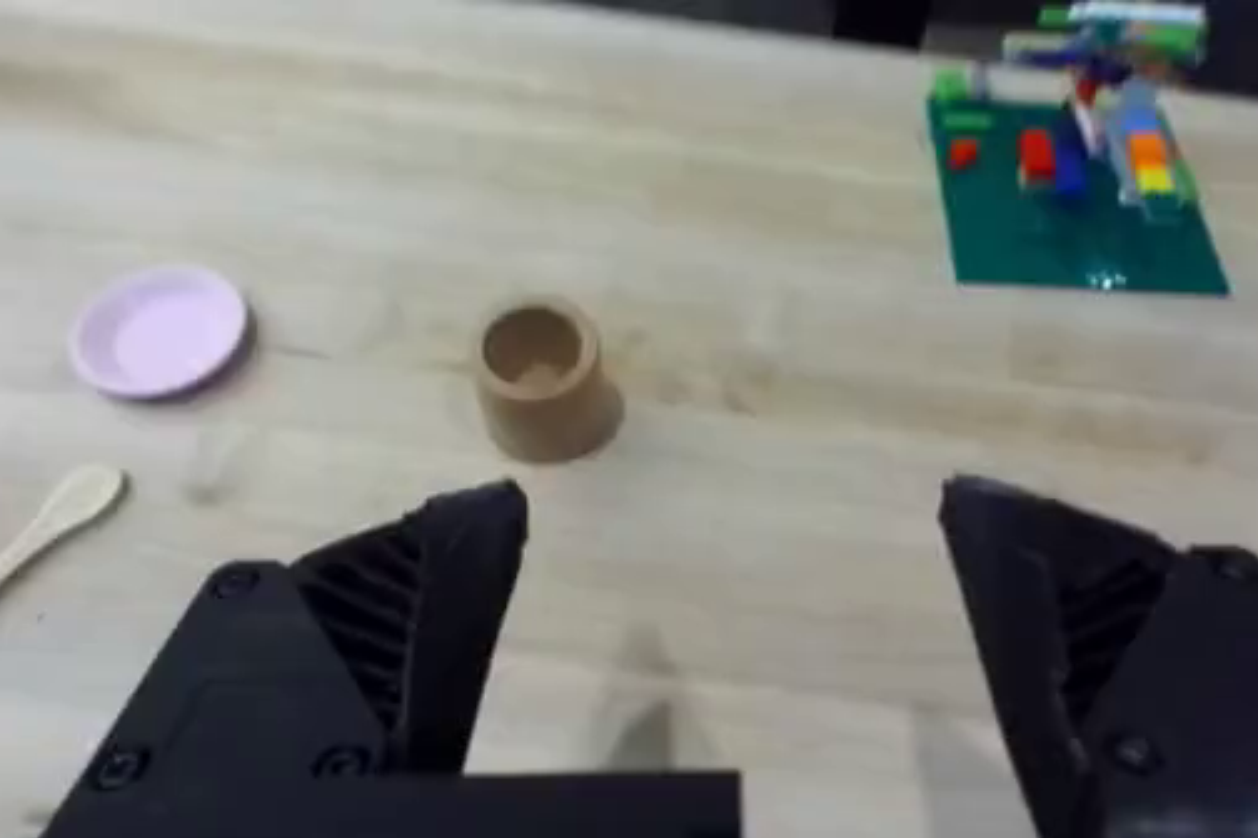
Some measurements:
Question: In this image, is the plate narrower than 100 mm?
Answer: yes

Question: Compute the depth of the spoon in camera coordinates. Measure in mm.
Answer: 391 mm

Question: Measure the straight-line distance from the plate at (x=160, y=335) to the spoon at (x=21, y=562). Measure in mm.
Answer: 122 mm

